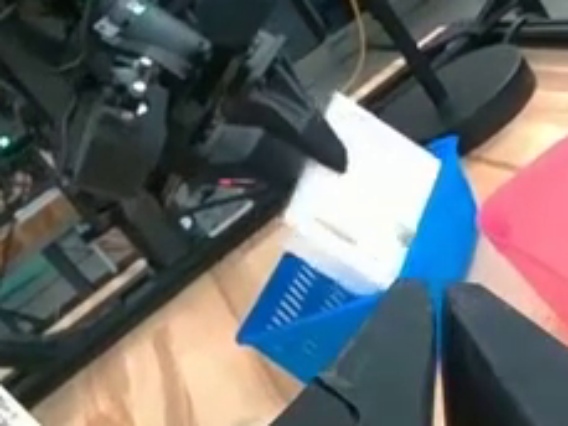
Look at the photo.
Operator: Out of the spot at pixel <457, 33> and the spot at pixel <417, 320>, which is closer in?
Robot: spot at pixel <417, 320>
Operator: Does the spot at pixel <522, 330> sit beyond the 200mm mark from the camera? (Y/N)
Robot: N
Operator: What distance separates the spot at pixel <219, 206> from the camera? Give it in mm. Just the number.
Robot: 795
Operator: From this vantage point, how far off is the spot at pixel <152, 330>? Give it in mm. Just the number.
Robot: 730
Operator: Under 3000mm from the camera, the spot at pixel <1, 276>? (Y/N)
Robot: Y
Operator: What's the camera's distance to the spot at pixel <157, 115>? Give it in mm. Just the number.
Robot: 384
Operator: distance from the spot at pixel <157, 115> to the spot at pixel <152, 330>? Give it in mm. Just the number.
Robot: 380
